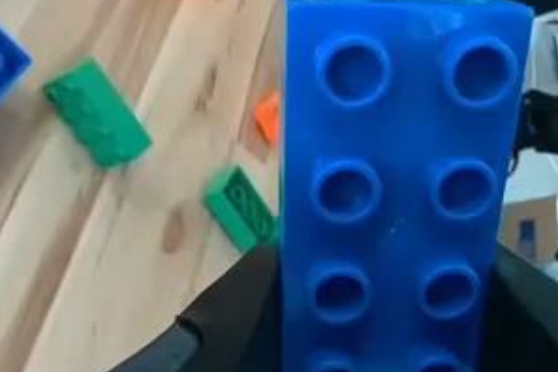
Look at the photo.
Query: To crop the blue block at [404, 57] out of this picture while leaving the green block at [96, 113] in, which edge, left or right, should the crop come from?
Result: Right.
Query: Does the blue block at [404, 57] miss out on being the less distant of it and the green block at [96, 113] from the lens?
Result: No.
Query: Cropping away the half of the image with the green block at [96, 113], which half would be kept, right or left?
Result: Right.
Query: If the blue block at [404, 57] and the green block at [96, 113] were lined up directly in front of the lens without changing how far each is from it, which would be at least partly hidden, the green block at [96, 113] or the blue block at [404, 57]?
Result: The green block.
